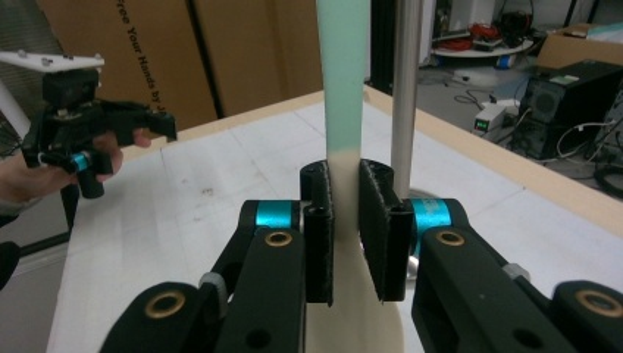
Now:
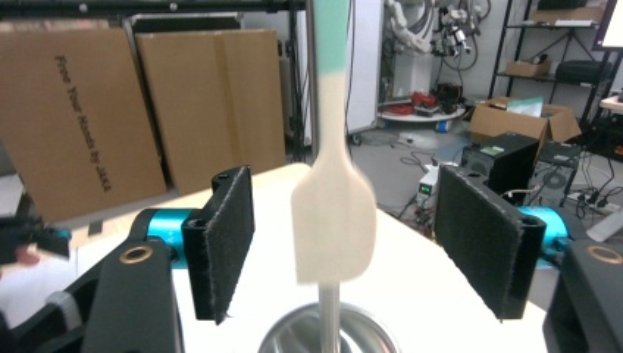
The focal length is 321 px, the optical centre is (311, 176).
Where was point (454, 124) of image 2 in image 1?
[519, 59]
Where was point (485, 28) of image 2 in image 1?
out of view
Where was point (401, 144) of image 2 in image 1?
[456, 83]
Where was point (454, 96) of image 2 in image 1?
[521, 26]
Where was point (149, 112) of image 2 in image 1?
[200, 52]
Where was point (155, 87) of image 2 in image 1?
[205, 25]
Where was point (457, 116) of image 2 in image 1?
[523, 50]
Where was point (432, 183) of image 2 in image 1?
[490, 118]
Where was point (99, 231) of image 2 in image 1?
[174, 139]
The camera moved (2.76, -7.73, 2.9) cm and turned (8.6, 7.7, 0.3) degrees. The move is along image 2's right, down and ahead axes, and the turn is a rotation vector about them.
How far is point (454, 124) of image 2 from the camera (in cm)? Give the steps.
In image 1: (519, 59)
Lens distortion: small
Corrected for the turn = (519, 59) rotated by (-8.6, -7.7, -0.3) degrees = (455, 116)
Disparity in y = 116 - 124 = -8 px, too small to triangulate
Estimated depth ≈ 294.8 cm
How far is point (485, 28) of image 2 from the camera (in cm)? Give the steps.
In image 1: out of view, so can't triangulate
Estimated depth ≈ 285.7 cm
